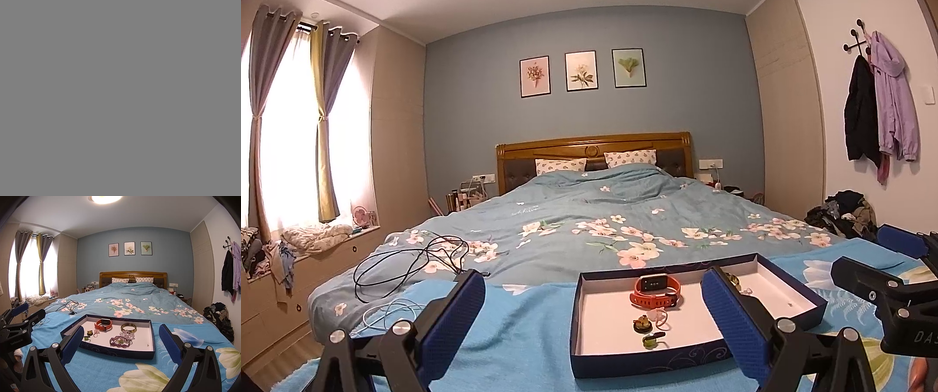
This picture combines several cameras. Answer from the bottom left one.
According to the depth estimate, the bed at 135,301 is 103 centimeters from the camera.
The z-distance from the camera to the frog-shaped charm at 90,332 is 31 centimeters.
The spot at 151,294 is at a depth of 155 centimeters.
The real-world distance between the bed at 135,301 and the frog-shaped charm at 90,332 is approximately 78 centimeters.
